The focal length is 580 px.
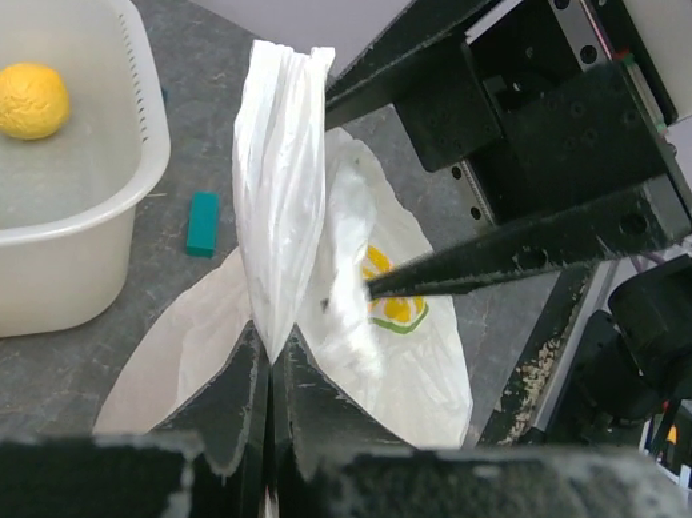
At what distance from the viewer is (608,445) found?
50.3cm

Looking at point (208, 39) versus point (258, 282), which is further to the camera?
point (208, 39)

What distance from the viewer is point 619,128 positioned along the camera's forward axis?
0.188 metres

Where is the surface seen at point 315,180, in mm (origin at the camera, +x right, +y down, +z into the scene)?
(-6, -15, 114)

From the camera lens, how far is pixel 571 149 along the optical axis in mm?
201

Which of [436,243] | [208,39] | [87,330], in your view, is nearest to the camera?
[87,330]

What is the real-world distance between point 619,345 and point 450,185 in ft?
0.904

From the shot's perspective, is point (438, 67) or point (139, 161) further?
point (139, 161)

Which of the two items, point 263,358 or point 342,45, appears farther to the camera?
point 342,45

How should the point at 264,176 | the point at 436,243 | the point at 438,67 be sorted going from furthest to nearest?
the point at 436,243
the point at 438,67
the point at 264,176

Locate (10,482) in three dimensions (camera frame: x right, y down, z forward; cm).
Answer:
(-1.9, 1.2, 3.0)

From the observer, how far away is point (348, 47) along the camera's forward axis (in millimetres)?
814

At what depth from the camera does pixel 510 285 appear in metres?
0.612

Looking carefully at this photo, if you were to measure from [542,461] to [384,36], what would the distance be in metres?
0.196

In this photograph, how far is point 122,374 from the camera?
390 millimetres

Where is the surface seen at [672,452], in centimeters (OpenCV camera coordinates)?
(27.9, 16.7, 52.6)

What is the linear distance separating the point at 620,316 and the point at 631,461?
48.0 centimetres

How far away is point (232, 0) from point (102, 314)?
1.967ft

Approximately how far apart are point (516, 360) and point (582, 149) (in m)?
0.377

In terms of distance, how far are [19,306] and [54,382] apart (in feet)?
0.214

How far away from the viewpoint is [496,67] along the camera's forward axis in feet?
0.728

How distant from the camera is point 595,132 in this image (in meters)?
0.194

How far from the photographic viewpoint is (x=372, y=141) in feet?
2.359
